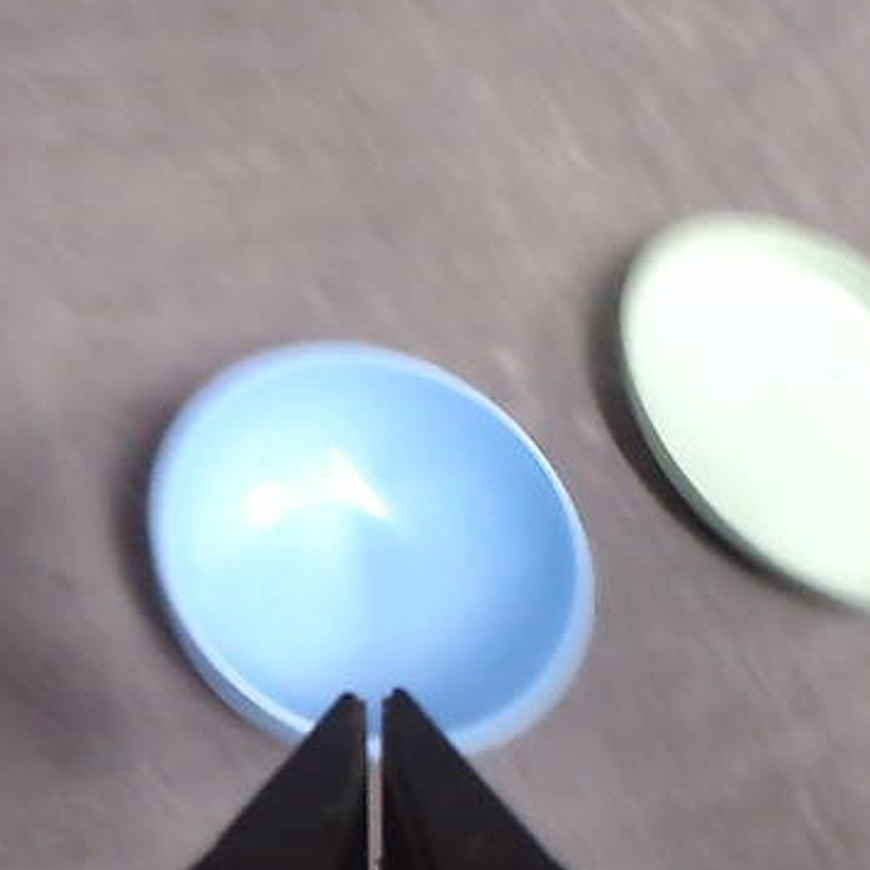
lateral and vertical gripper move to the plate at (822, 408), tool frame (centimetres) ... right 20, then down 8
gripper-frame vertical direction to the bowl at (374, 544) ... down
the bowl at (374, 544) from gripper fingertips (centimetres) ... 26
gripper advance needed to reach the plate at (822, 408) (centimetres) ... 38
